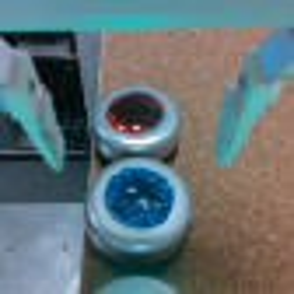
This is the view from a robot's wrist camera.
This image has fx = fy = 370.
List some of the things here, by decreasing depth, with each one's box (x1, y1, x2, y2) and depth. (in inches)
- silver jar with blue lid: [91, 84, 182, 161]; 10.5 in
- silver jar with blue lid: [84, 158, 192, 266]; 8.5 in

